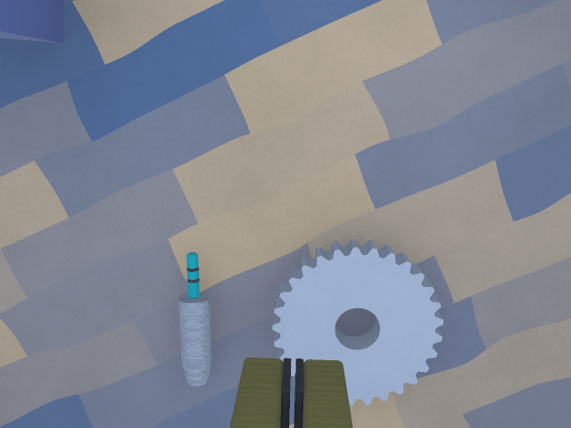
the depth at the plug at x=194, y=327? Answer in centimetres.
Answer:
16.7cm from the camera.
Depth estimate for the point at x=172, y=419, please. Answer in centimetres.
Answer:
That's 18.5cm.
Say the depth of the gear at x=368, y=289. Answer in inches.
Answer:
It's about 6.4in away.
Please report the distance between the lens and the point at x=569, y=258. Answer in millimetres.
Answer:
Roughly 169mm from the viewpoint.
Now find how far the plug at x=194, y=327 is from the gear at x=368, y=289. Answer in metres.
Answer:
Estimated: 0.053m.
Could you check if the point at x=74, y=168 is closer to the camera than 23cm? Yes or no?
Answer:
yes
